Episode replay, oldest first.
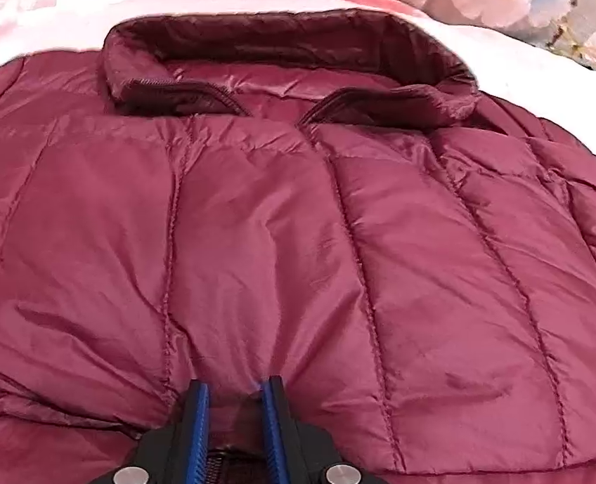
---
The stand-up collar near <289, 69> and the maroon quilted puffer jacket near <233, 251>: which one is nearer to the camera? maroon quilted puffer jacket
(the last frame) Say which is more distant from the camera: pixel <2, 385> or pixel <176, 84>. pixel <176, 84>
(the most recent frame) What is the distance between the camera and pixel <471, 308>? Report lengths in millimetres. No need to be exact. 131
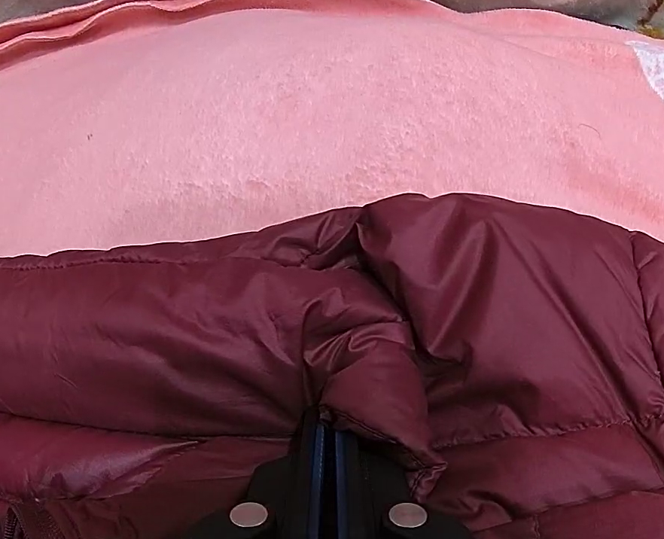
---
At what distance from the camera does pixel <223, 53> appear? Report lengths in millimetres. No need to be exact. 230
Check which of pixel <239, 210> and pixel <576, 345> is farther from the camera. pixel <239, 210>
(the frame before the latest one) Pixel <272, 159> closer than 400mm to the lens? Yep
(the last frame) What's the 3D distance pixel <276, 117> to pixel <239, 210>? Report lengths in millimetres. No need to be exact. 52
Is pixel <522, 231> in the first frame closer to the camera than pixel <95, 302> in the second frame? Nope
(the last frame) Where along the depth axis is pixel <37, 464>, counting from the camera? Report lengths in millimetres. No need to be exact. 103
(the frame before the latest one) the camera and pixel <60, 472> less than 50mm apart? Nope
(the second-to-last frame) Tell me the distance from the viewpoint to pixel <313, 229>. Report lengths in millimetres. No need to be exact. 145
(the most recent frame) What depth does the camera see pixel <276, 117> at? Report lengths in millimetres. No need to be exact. 186
